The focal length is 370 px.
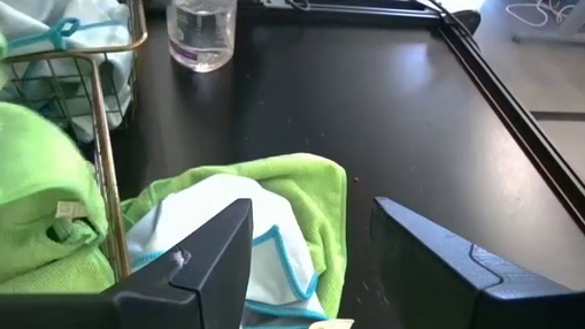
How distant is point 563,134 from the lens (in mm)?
1957

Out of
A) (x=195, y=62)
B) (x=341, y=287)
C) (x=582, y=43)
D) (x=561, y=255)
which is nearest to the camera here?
(x=341, y=287)

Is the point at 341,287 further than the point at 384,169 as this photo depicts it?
No

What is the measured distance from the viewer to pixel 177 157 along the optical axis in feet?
1.307

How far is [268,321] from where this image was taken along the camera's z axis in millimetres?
272

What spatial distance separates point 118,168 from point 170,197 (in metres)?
0.120

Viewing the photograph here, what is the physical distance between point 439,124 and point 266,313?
0.357 metres

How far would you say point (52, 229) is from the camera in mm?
220

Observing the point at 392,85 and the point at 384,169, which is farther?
the point at 392,85

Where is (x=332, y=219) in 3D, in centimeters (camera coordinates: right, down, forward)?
(4.0, 5.4, 37.6)

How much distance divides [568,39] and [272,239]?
130.03 inches

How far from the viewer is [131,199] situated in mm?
338

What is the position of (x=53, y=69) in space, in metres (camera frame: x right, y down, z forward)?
(-0.197, -0.078, 0.301)

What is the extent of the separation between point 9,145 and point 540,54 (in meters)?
3.096

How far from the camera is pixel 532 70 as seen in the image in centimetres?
239.1

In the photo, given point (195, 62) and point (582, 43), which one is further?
point (582, 43)

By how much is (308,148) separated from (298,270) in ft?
0.559

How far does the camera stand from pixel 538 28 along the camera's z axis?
9.239 ft

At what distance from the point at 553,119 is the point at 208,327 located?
248.5 centimetres

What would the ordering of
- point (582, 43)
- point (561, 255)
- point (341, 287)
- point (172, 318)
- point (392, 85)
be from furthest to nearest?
1. point (582, 43)
2. point (392, 85)
3. point (561, 255)
4. point (341, 287)
5. point (172, 318)

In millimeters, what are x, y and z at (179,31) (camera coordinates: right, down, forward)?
(-140, -165, 460)

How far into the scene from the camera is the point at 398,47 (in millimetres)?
615

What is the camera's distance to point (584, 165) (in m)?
1.820
